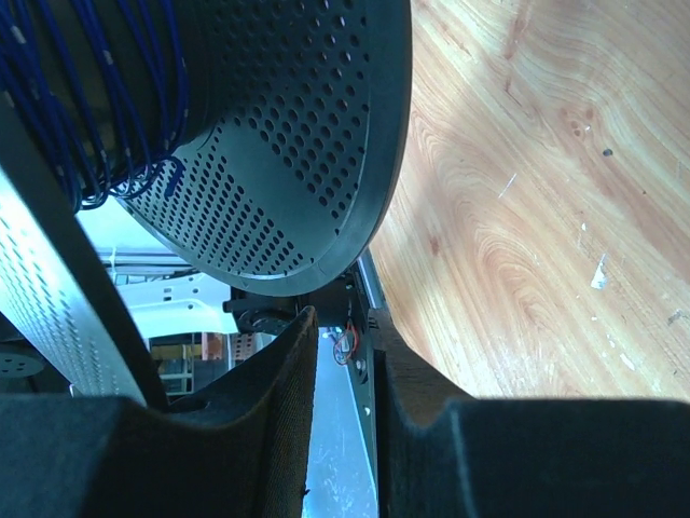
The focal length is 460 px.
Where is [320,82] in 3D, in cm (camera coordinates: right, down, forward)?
(-0.5, -3.9, 10.3)

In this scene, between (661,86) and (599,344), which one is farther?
(599,344)

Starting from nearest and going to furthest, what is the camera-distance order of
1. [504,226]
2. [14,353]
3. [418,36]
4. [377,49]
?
[377,49], [504,226], [418,36], [14,353]

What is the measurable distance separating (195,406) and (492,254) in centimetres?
27.2

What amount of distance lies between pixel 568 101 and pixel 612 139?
0.132 ft

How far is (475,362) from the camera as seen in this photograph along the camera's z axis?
332 mm

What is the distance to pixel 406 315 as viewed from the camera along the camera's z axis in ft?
1.453

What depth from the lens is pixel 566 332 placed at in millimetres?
249

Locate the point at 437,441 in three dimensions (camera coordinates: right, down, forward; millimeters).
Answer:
(8, 15, 39)

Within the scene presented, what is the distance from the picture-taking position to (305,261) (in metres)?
0.148

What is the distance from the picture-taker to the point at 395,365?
0.094 m

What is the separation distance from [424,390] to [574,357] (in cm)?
19.8

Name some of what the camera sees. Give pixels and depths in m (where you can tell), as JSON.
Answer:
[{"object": "cable turns", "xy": [95, 119]}, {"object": "perforated flange", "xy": [266, 162], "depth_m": 0.132}]

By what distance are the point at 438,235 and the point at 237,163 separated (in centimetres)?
27.2

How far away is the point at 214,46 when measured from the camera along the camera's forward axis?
0.120m

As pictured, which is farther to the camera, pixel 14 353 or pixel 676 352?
pixel 14 353

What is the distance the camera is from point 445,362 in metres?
0.373

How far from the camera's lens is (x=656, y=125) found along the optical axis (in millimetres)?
199
